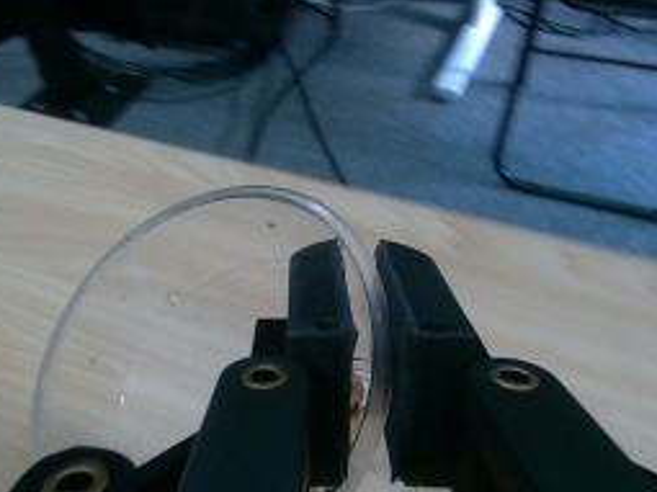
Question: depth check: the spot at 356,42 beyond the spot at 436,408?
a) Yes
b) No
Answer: a

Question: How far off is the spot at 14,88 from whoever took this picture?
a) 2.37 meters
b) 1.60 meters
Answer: b

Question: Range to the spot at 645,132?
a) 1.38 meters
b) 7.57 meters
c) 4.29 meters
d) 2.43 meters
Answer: a

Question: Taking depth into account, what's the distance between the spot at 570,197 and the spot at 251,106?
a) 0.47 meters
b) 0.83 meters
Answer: b

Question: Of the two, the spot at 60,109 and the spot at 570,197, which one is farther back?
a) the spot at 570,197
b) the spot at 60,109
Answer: b

